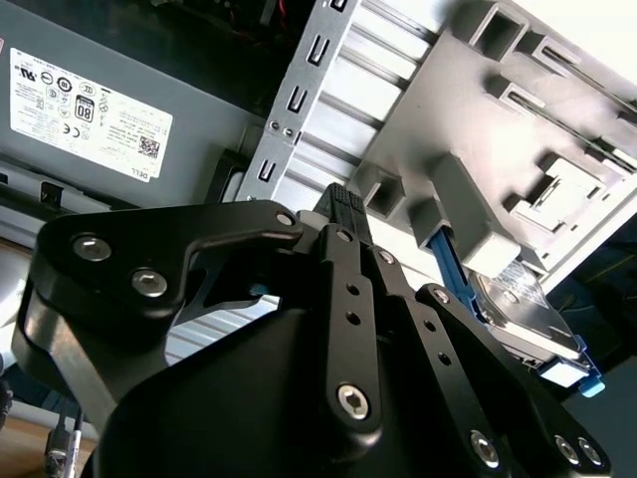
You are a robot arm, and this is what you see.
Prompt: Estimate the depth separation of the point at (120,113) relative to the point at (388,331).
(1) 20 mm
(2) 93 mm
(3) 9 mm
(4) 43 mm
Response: 2

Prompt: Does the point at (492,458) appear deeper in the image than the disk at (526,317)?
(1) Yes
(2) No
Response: 2

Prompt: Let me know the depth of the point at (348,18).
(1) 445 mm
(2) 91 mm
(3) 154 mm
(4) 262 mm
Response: 3

